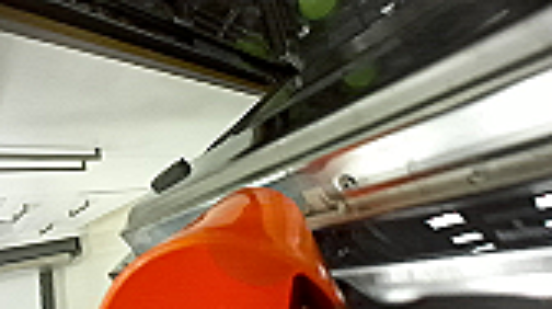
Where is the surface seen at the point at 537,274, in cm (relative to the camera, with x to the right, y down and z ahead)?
(12.4, 5.7, 14.0)

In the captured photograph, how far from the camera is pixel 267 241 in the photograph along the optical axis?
0.103 metres

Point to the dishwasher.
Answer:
[432, 156]

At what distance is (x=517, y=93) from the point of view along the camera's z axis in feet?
0.413

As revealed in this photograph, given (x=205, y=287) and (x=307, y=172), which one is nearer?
(x=205, y=287)

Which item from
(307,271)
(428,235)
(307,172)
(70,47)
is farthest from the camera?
(70,47)

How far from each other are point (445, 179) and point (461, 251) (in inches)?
1.53

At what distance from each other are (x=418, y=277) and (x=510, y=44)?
0.422ft

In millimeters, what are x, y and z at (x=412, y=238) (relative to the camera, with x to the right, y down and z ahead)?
(79, 49, 171)

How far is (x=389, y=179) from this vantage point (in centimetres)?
17.0

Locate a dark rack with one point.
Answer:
[244, 37]

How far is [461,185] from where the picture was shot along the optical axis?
0.497 feet

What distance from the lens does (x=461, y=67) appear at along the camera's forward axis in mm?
140

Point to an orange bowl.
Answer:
[231, 254]

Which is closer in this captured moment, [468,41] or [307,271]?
[307,271]

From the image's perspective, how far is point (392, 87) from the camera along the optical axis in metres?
0.162

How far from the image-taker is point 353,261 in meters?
0.195

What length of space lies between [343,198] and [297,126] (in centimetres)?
5.8

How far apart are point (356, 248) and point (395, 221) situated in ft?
0.110

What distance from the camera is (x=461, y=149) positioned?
5.77 inches
